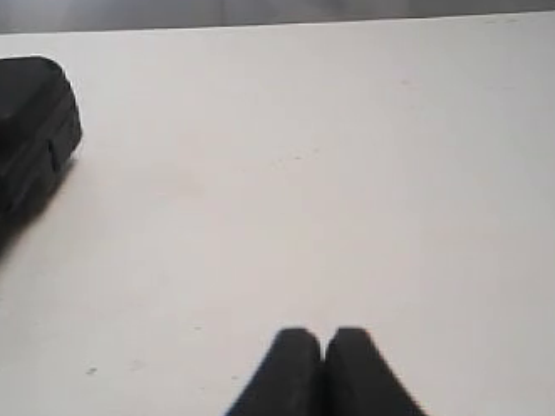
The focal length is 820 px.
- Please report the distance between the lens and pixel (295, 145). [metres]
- Looks like 0.52 m.
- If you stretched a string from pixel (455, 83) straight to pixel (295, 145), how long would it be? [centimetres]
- roughly 13 cm
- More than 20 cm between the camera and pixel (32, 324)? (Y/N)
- Y
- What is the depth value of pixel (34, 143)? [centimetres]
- Close to 45 cm.
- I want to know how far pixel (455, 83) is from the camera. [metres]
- I'd estimate 0.57 m.
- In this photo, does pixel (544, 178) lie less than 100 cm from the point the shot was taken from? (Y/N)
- Y
